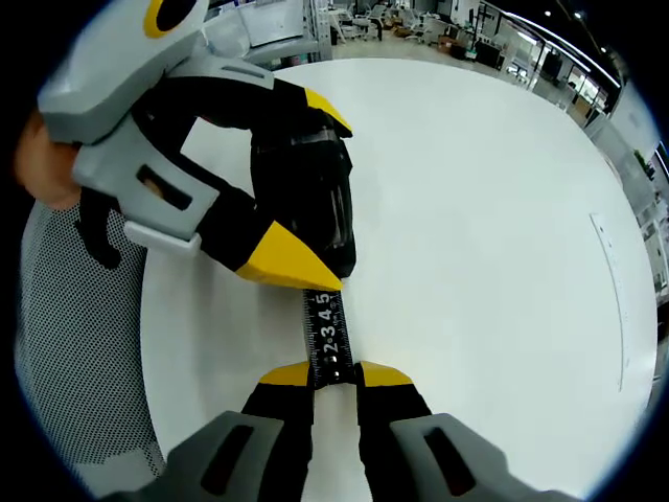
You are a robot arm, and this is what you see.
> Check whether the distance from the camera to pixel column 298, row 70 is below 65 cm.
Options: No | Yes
Yes
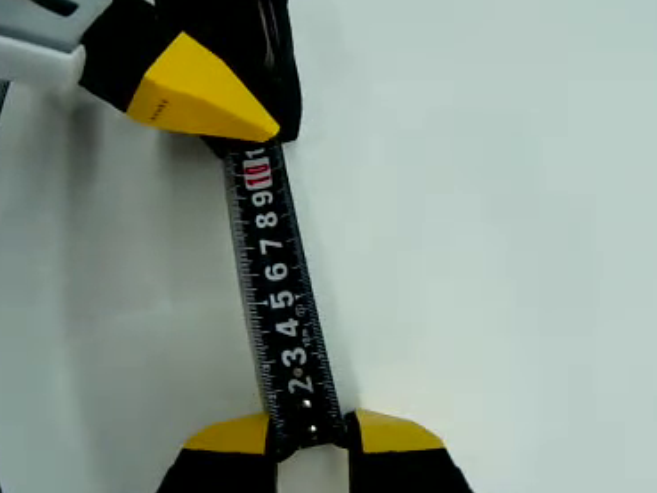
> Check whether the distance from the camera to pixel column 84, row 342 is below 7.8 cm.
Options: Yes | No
No
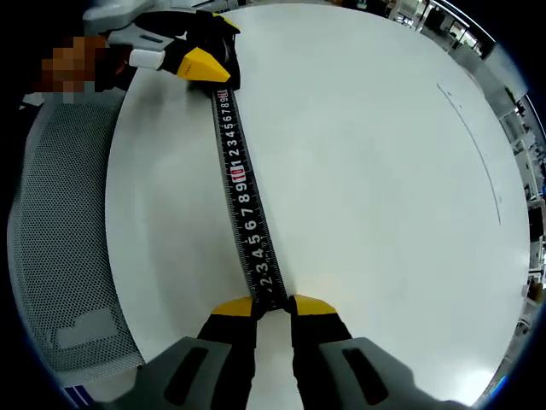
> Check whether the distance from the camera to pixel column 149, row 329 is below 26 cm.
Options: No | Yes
Yes
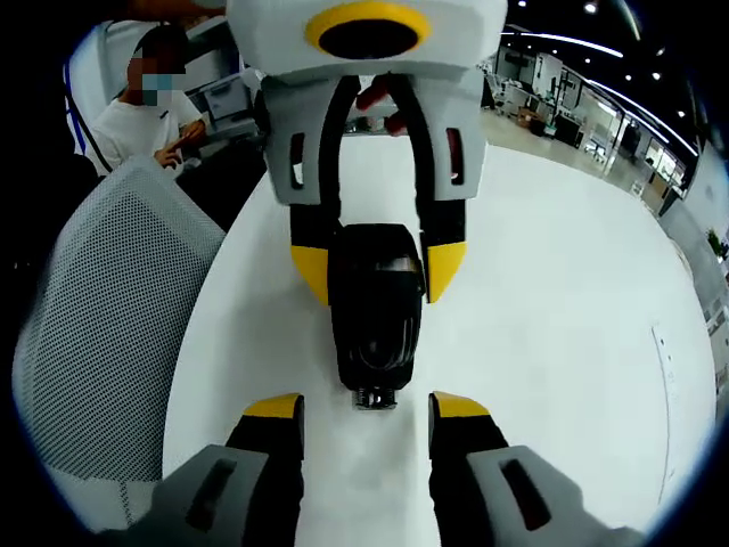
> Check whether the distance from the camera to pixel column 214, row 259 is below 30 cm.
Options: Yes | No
Yes
